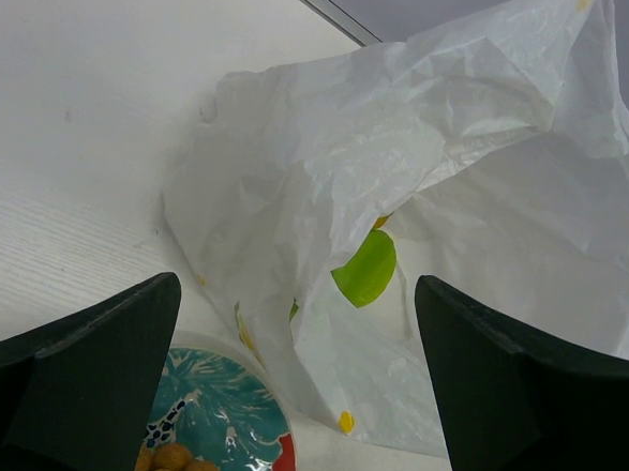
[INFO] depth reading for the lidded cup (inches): Not in the image.
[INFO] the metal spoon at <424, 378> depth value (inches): Can't see any metal spoon.
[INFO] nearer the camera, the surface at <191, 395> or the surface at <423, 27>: surface at <191, 395>
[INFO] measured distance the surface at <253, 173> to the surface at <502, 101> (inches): 5.9
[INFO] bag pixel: <457, 164>
